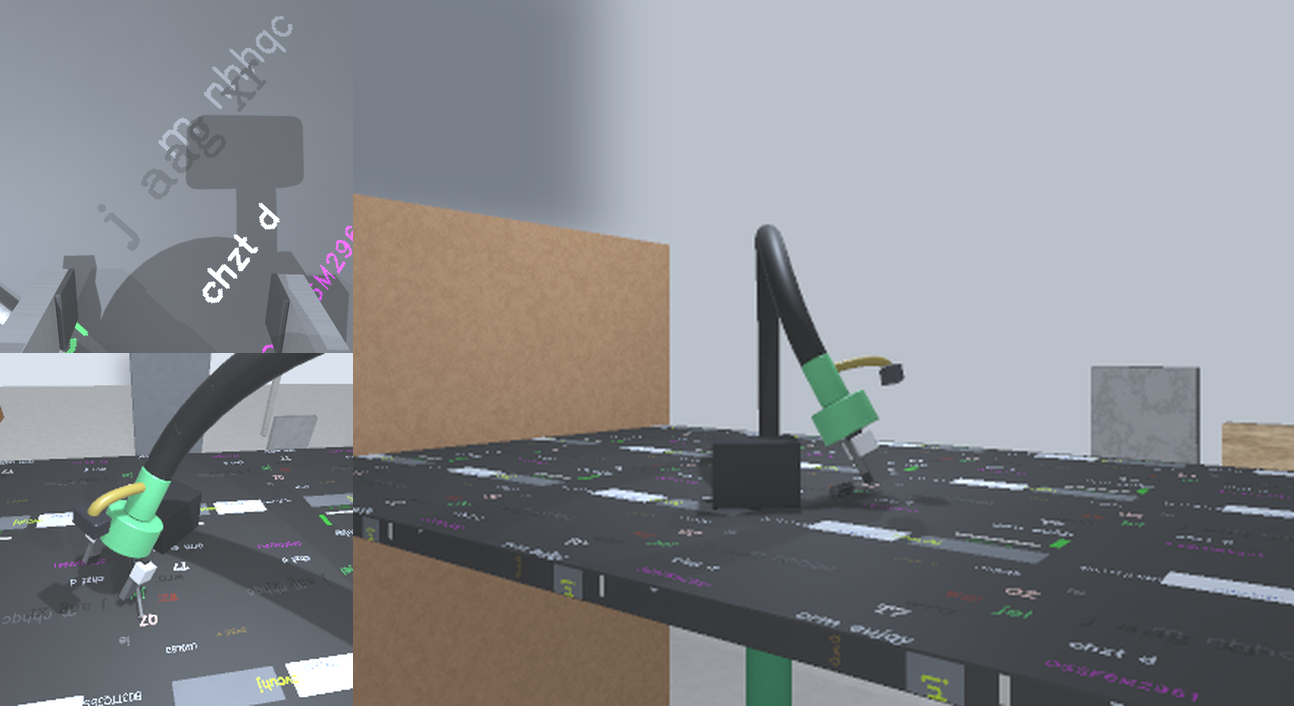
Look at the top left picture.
Out of point [1, 24] and point [299, 12], which one is the farther away? Format: JSON
Answer: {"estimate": "point [299, 12]"}
Out of point [194, 18] and point [4, 201], which one is the farther away? Format: JSON
Answer: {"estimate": "point [194, 18]"}
Find the distance between point [171, 151] and the camera. I need it in cm. Format: JSON
Answer: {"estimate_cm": 15.7}
Point [85, 163] — depth, in cm? Format: JSON
Answer: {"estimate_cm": 14.9}
Please tell me the depth of point [292, 189] as seen from the camera. I need it in cm. Format: JSON
Answer: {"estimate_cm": 16.5}
